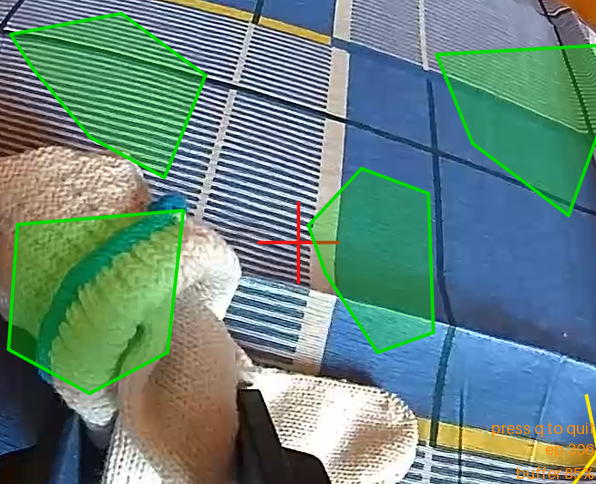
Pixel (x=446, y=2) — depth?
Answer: About 27.1 cm
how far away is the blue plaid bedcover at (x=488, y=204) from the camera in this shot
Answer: About 20.5 cm
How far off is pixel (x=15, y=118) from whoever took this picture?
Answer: About 16.1 cm
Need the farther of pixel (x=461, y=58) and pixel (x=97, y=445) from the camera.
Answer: Pixel (x=461, y=58)
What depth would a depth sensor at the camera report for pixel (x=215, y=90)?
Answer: About 19.3 cm
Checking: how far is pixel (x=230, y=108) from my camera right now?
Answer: About 19.1 cm
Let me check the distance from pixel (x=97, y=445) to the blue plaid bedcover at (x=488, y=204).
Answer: About 16.1 cm
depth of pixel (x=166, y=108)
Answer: About 18.2 cm
